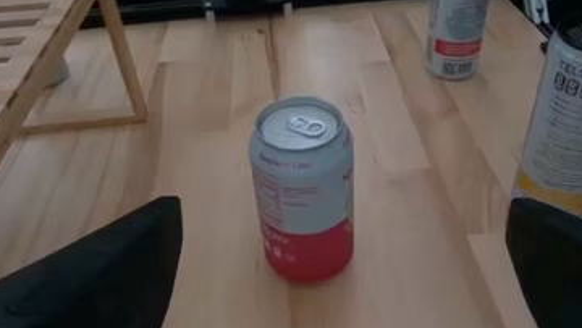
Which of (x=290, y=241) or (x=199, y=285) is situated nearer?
(x=290, y=241)

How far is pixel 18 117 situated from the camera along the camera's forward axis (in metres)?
0.287

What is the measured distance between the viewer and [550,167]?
1.158ft

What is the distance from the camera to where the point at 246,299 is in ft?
1.228

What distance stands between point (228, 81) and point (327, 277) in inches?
11.90

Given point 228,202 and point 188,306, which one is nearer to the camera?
point 188,306

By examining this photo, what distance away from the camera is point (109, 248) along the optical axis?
0.080m

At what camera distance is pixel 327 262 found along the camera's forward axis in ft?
1.190

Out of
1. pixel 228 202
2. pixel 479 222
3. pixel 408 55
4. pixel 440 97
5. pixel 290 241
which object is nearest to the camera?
pixel 290 241

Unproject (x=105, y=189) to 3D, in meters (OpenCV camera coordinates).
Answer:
(-0.165, 0.023, 0.474)

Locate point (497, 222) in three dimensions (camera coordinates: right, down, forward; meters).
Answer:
(0.162, 0.046, 0.409)

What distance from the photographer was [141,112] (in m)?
0.545

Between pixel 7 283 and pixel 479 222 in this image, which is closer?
pixel 7 283

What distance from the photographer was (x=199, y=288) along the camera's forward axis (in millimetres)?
385

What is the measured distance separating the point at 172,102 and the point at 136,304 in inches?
20.09

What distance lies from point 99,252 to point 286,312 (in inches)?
11.80

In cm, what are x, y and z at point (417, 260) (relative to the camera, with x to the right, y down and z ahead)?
(9.4, 7.1, 38.7)

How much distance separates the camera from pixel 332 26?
0.685m

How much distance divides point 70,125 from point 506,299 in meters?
0.445

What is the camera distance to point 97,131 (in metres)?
0.544

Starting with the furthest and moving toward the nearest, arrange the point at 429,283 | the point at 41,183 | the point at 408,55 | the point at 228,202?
the point at 408,55
the point at 41,183
the point at 228,202
the point at 429,283

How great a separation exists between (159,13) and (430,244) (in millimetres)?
529
